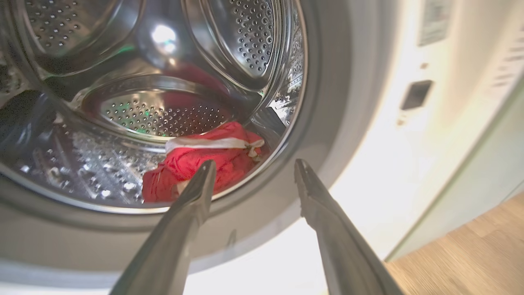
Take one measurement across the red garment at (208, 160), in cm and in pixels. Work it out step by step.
True span ≈ 23.3 cm
Edge pixels: (142, 180), (260, 146)
Span in pixels = sqrt((260 - 142)^2 + (180 - 146)^2) = 123 px
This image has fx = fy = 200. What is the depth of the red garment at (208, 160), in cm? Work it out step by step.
Distance from the camera = focal length * true span / span in pixels = 200 * 23.3 / 123 = 37.9 cm
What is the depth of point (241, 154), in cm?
37.7
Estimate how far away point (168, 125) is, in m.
0.49
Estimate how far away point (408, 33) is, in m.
0.13
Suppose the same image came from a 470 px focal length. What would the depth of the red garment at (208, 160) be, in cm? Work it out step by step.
Distance from the camera = focal length * true span / span in pixels = 470 * 23.3 / 123 = 89.0 cm
